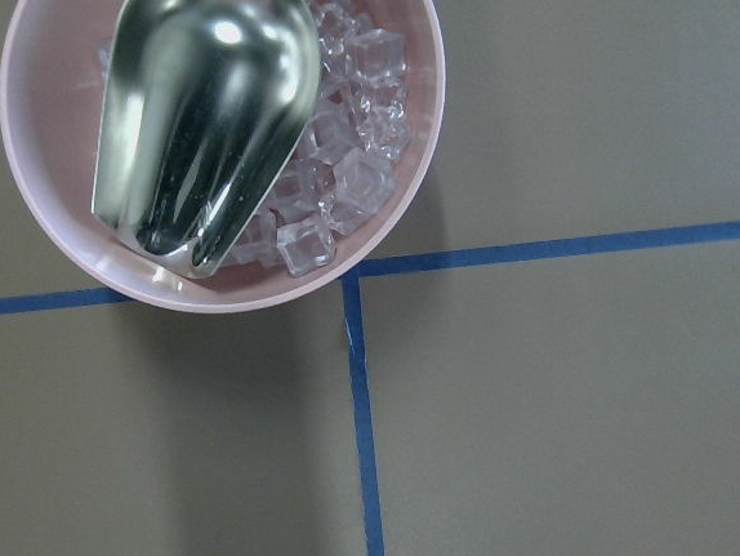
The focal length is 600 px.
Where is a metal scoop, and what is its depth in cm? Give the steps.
Pixel: (214, 78)
Opposite edges: (103, 114), (297, 141)
Size in pixels = √((297 − 103)² + (141 − 114)²) = 196 px
Physical size ≈ 9.4 cm
Depth = focal length × physical size ÷ size in pixels = 600 × 9.4 ÷ 196 = 28.8 cm
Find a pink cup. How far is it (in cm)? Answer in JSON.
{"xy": [50, 84], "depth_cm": 29.6}
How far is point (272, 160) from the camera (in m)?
0.27
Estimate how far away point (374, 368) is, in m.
0.35
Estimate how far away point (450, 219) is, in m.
0.35
